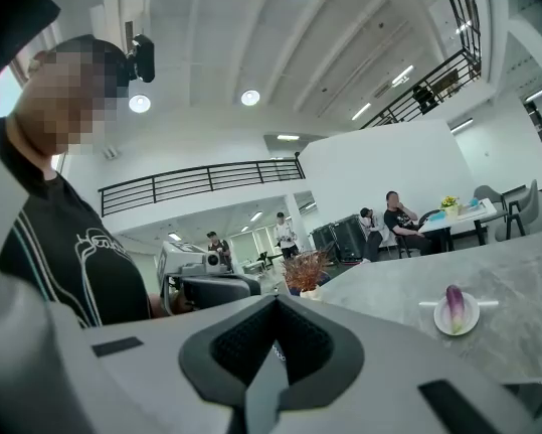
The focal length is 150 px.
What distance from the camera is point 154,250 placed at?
5.028 m

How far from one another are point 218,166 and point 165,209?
197.0 cm

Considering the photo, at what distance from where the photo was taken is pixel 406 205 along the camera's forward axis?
246.1cm

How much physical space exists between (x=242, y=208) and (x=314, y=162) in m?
2.790

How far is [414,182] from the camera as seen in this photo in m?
2.245

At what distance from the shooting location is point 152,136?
12.878 ft

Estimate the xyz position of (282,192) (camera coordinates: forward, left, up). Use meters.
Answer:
(4.771, -0.346, 0.769)

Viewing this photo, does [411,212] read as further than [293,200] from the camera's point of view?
No

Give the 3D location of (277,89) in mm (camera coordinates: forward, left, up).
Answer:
(4947, -176, 4958)

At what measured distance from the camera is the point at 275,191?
4.693 meters

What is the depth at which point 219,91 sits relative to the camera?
4.311 m

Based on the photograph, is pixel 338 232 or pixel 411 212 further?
pixel 338 232

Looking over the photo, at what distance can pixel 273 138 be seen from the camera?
588.4cm

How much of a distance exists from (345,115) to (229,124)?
618.2 cm

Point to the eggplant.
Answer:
[454,303]

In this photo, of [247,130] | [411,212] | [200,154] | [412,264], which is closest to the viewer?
[412,264]

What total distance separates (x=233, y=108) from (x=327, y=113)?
15.272 ft

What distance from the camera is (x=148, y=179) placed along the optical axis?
3643 millimetres
